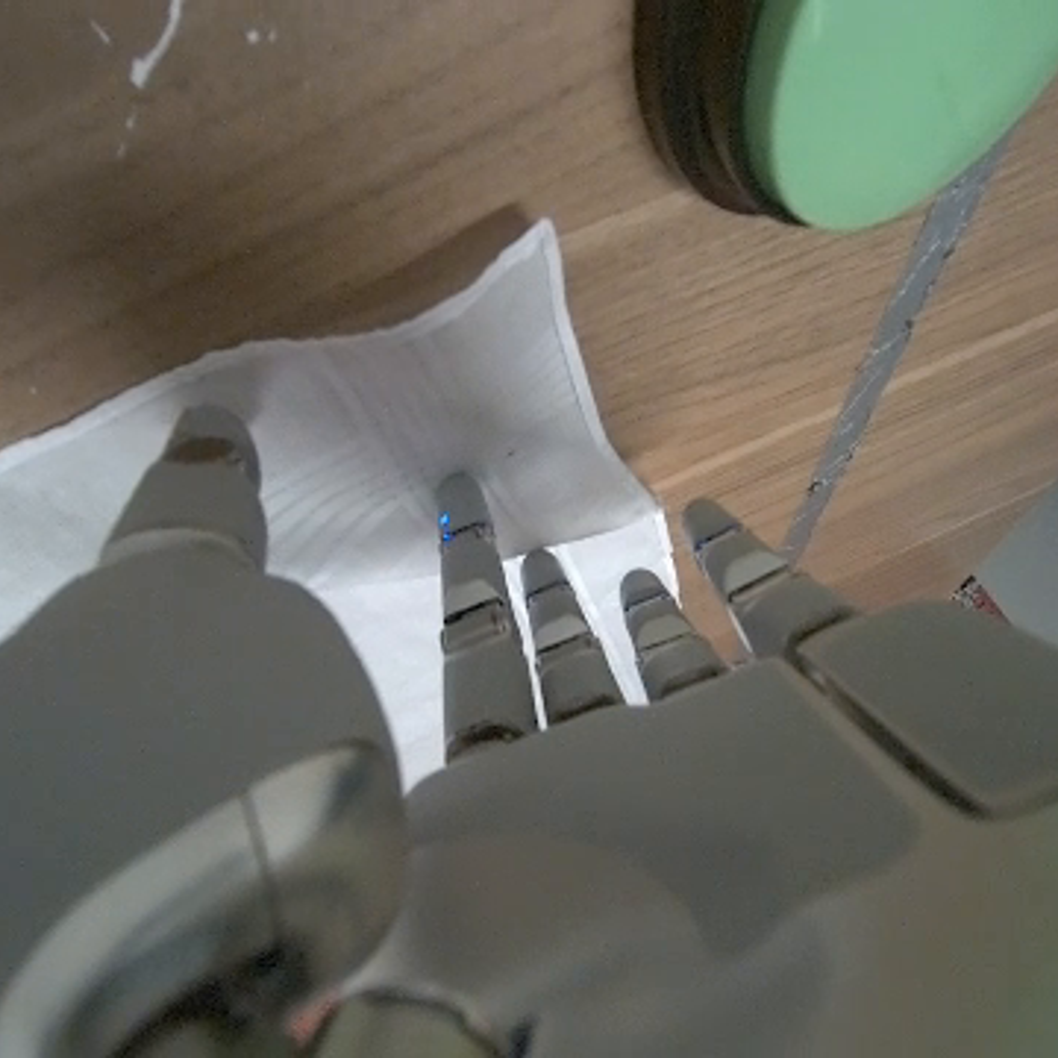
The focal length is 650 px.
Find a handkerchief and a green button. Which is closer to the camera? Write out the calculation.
Handkerchief: pixel (4, 553), depth ~ 15.1 cm
Green button: pixel (889, 86), depth ~ 11.6 cm
Comparison: 11.6 < 15.1
Closer to the camera: green button
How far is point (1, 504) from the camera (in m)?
0.145
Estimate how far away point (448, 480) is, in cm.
18.6
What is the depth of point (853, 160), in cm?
12.6
